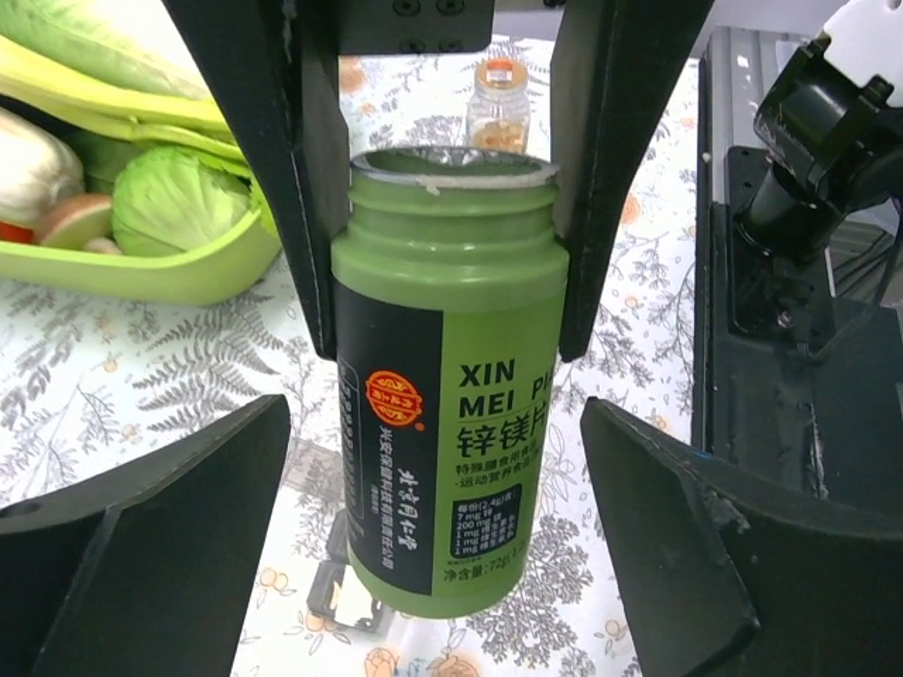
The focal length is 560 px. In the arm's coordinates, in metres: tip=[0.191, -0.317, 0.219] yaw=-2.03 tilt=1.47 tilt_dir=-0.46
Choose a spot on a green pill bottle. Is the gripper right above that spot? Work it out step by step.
Green pill bottle: at (449, 261)
Where the gripper would land: (435, 410)
Offset right in the image ≈ 0.004 m
Offset up in the image ≈ -0.003 m
Image right, in the arm's axes = (cos(yaw), sin(yaw)) = (cos(-2.03), sin(-2.03)) = (-0.443, -0.896)
Image up, in the arm's axes = (-sin(yaw), cos(yaw)) = (0.896, -0.443)
Move = offset right × image right + offset up × image up = 0.004 × (-0.443, -0.896) + (-0.003) × (0.896, -0.443) = (-0.004, -0.002) m
Goal = tip + move = (0.191, -0.317) + (-0.004, -0.002) = (0.187, -0.319) m
Distance to move = √((-0.004)² + (-0.002)²) = 0.004 m
Lined up (within 0.02 m)? 0.004 < 0.02, so yes
